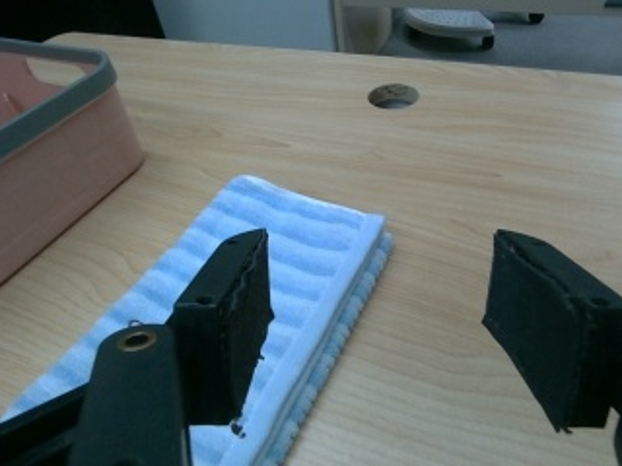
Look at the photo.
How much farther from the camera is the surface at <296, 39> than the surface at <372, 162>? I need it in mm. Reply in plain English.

The surface at <296, 39> sits 1160 mm further back.

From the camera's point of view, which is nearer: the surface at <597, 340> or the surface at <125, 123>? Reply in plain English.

I'd say the surface at <597, 340>.

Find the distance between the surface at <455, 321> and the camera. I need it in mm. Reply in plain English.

Around 226 mm.

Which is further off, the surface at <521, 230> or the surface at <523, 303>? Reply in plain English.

The surface at <521, 230>, by depth.

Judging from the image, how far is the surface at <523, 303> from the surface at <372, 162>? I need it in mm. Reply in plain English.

Close to 264 mm.

